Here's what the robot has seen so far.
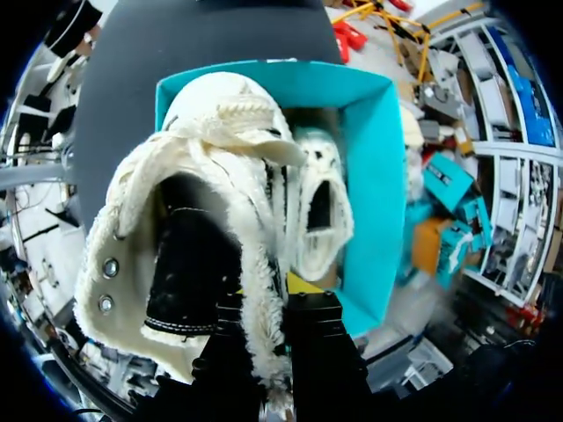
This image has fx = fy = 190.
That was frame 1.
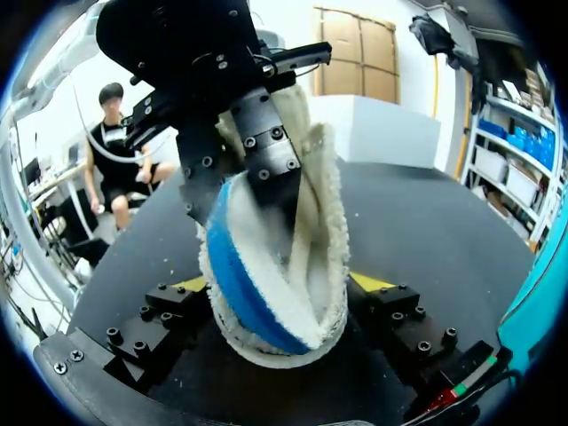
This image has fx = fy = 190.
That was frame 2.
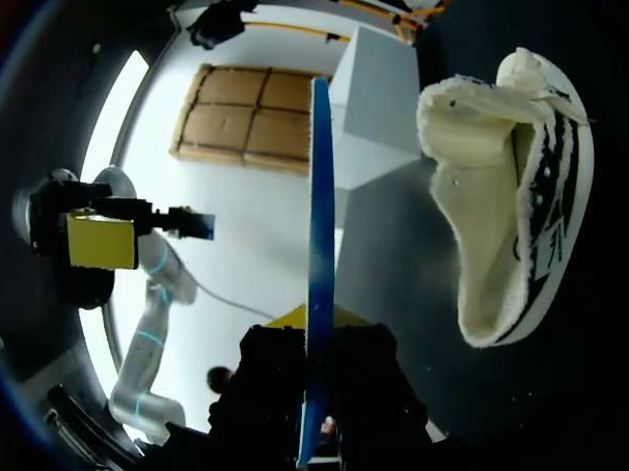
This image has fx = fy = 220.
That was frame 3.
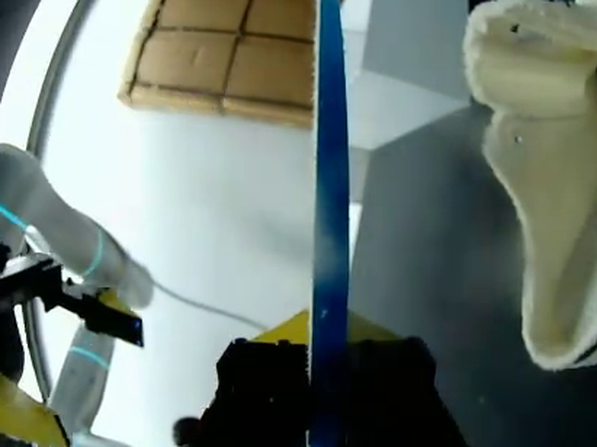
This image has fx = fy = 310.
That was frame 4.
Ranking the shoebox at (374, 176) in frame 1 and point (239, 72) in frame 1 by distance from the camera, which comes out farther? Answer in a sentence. I think the shoebox at (374, 176) in frame 1.
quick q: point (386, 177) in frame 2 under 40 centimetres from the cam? yes
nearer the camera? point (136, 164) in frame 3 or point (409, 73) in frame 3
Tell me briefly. Point (409, 73) in frame 3.
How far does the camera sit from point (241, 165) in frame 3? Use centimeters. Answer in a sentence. Its depth is about 141.5 centimetres.
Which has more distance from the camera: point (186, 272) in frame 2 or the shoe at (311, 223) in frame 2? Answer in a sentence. The farther one is point (186, 272) in frame 2.
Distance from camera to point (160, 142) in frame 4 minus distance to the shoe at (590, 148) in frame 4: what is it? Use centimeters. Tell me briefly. About 132.2 centimetres.
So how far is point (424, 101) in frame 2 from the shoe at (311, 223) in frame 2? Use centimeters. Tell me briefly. Somewhere around 182.3 centimetres.
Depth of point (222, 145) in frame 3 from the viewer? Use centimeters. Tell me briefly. About 130.1 centimetres from the camera.
